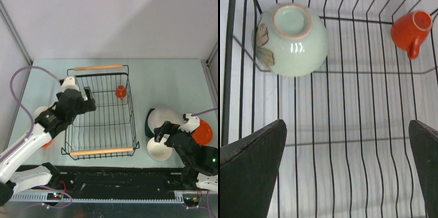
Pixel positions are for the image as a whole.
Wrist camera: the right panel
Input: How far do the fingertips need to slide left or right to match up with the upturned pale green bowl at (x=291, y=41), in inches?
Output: left by 2.9 in
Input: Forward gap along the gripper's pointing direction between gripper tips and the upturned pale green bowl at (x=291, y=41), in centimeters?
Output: roughly 16.0 cm
